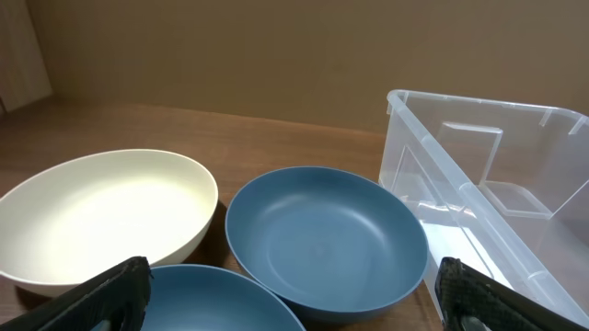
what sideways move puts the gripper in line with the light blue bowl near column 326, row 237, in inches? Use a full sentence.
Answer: Relative to the jaws, the side-to-side position of the light blue bowl near column 326, row 237 is 1.4 inches to the right.
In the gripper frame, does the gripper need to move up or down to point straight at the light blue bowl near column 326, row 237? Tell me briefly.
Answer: It's down.
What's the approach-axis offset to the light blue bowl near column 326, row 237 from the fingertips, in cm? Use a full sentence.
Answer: The remaining forward travel before the fingers are even with the light blue bowl near column 326, row 237 is 20.1 centimetres.
